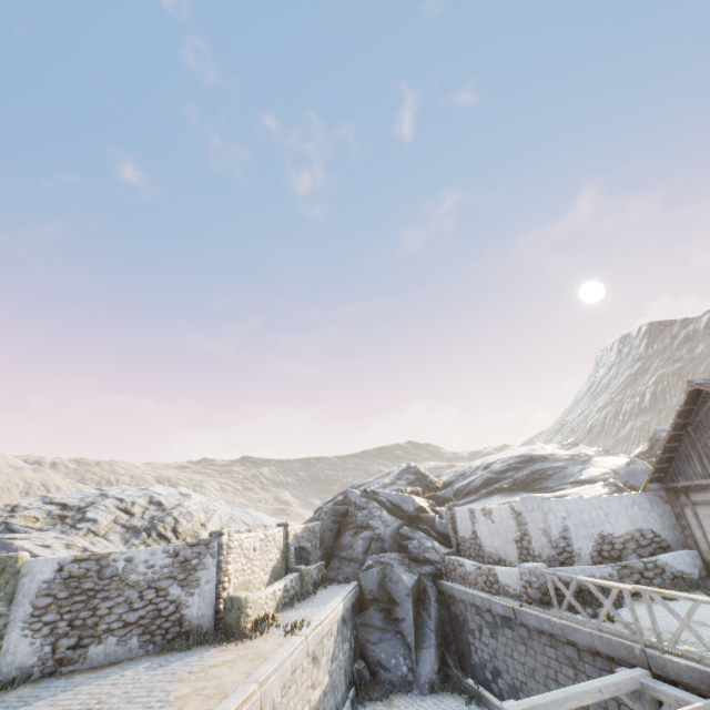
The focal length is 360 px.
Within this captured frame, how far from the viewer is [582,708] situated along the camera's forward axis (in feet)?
29.5

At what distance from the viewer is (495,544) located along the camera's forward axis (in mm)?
14570

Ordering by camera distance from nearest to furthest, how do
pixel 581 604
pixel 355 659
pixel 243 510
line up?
pixel 581 604
pixel 355 659
pixel 243 510

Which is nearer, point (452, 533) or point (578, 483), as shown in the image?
point (452, 533)

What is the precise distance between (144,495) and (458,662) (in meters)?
19.5

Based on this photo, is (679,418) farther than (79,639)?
Yes

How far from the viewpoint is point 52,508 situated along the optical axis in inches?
757

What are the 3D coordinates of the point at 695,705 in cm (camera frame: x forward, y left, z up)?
(592, -567, -584)

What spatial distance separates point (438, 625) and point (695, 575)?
31.2 feet

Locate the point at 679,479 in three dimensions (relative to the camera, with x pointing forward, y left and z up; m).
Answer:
(12.10, -11.06, -4.25)

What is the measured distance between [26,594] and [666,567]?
1985 centimetres

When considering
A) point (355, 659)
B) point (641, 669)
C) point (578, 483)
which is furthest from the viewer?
point (578, 483)

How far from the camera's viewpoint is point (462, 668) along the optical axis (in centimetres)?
1418

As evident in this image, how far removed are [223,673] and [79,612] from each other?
5.42 m

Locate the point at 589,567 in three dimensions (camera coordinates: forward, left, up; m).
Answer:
(11.52, -7.61, -6.89)

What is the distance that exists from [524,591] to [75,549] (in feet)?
54.1

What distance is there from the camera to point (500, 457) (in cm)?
2986

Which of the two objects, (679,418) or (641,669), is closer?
(641,669)

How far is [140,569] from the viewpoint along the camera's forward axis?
1166 cm

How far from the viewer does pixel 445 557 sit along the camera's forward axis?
16719 mm

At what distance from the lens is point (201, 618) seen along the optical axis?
11.8 m

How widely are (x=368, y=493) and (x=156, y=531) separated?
1191 cm

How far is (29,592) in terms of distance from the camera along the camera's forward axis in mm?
10461
